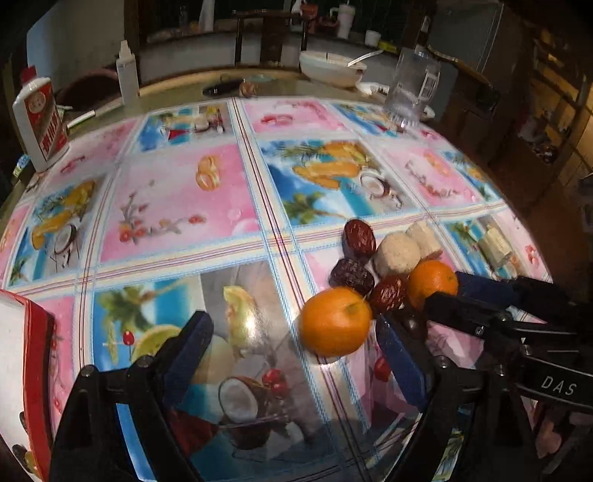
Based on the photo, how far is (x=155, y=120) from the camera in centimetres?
25.4

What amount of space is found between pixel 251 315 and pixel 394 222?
5.46 inches

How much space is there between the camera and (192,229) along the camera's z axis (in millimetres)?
151

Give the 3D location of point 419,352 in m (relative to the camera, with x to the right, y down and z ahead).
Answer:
(0.049, 0.043, 0.073)

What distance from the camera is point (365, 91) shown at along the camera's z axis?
0.509 metres

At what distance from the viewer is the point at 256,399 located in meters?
0.095

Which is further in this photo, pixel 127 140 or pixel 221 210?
pixel 127 140

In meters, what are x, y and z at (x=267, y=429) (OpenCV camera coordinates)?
(-0.014, 0.094, 0.086)

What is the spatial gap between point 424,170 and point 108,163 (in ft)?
1.272

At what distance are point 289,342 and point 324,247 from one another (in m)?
0.070

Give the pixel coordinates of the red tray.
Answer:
[33,334]

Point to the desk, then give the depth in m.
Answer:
[177,207], 0.161 m

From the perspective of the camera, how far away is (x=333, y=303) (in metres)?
0.102

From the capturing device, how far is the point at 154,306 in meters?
0.114

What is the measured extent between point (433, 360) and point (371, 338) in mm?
58

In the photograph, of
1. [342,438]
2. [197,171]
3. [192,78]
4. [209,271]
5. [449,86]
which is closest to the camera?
[342,438]

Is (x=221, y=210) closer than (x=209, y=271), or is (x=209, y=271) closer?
(x=209, y=271)

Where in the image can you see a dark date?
(416, 323)

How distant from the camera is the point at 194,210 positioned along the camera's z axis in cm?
16.2

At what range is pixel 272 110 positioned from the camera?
0.292 meters
